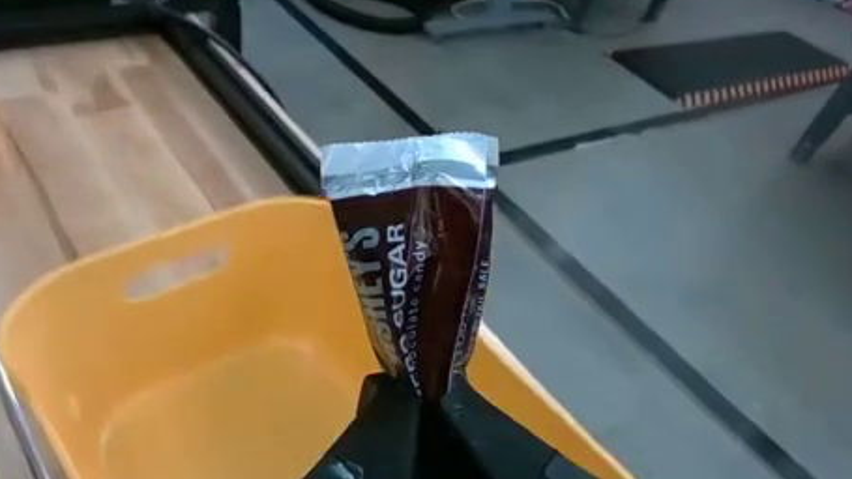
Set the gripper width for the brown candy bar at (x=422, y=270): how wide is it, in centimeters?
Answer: The brown candy bar at (x=422, y=270): about 2.2 cm.
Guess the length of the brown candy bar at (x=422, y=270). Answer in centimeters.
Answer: 3.8 cm or so.
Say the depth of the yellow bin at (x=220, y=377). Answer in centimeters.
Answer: I'd say 28.3 cm.
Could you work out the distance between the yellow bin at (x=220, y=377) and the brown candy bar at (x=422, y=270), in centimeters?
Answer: 20.8 cm
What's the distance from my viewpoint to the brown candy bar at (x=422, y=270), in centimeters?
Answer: It's roughly 9.4 cm from the lens.
